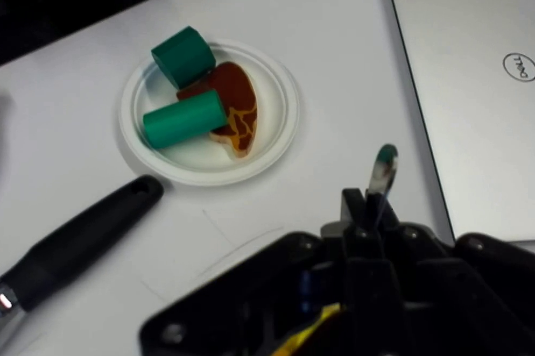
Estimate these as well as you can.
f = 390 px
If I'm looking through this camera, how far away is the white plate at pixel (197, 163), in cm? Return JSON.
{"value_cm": 32.9}
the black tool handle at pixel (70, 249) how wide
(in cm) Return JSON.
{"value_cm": 3.3}
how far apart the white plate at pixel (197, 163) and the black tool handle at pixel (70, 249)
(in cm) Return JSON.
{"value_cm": 11.1}
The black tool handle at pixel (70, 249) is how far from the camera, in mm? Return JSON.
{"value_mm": 270}
